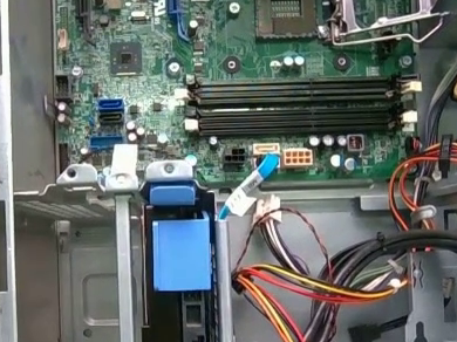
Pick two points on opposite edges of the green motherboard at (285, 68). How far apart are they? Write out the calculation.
Physical span ≈ 24.7 cm
Endpoints: (56, 68), (414, 68)
Apparent span = 414 − 56 = 358 px
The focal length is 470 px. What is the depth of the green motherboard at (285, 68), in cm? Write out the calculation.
Distance from the camera = focal length × physical span / apparent span = 470 × 24.7 / 358 = 32.4 cm
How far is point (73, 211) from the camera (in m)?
0.27
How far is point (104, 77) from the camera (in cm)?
31.8
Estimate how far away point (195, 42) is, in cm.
31.8
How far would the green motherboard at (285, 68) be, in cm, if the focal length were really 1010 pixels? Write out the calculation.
Distance from the camera = focal length × physical span / apparent span = 1010 × 24.7 / 358 = 69.7 cm
